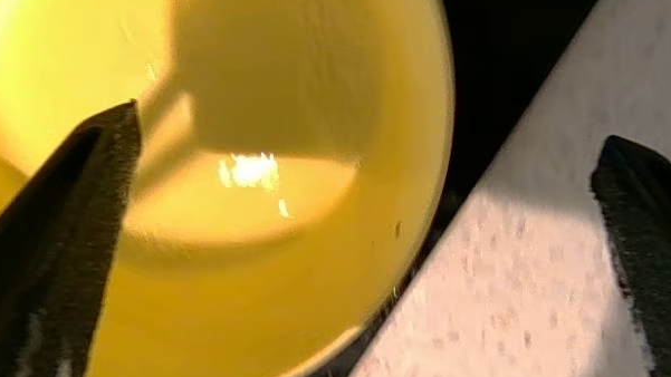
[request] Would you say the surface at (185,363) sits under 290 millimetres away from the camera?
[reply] Yes.
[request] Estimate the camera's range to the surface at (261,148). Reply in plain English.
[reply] From the viewpoint of this photo, the surface at (261,148) is 167 millimetres away.
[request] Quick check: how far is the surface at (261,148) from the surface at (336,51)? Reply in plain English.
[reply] Measured in 3D, the distance from the surface at (261,148) to the surface at (336,51) is 28 millimetres.
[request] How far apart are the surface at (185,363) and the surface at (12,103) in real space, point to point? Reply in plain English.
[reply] The 3D distance between the surface at (185,363) and the surface at (12,103) comes to 71 millimetres.
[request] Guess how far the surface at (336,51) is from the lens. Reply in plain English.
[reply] The surface at (336,51) appears at a camera distance of 159 millimetres.
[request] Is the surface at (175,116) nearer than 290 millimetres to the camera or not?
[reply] Yes.
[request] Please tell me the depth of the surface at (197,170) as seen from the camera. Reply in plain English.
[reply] The camera is separated from the surface at (197,170) by 169 millimetres.
